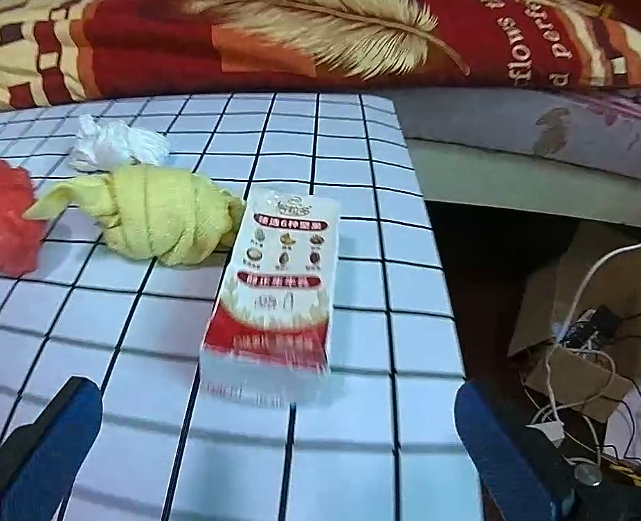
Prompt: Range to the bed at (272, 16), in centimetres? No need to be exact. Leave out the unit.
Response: 43

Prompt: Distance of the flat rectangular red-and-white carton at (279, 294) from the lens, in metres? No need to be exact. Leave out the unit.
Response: 0.18

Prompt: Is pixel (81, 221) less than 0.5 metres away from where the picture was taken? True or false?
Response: true

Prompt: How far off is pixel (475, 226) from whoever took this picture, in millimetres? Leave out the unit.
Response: 1003

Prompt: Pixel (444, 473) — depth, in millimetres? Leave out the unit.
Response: 160

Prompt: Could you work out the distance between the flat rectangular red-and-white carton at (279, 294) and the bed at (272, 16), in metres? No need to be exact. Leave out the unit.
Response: 0.38

